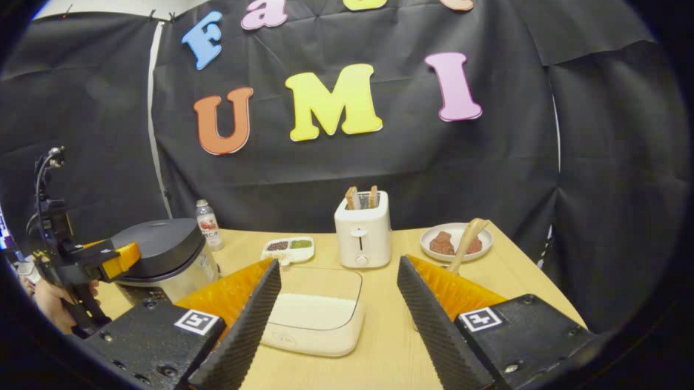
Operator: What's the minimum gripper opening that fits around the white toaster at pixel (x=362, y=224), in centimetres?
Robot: 12.9
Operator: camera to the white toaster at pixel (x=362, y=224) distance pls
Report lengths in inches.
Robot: 20.8
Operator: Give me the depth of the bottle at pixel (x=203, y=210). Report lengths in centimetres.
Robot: 69.1
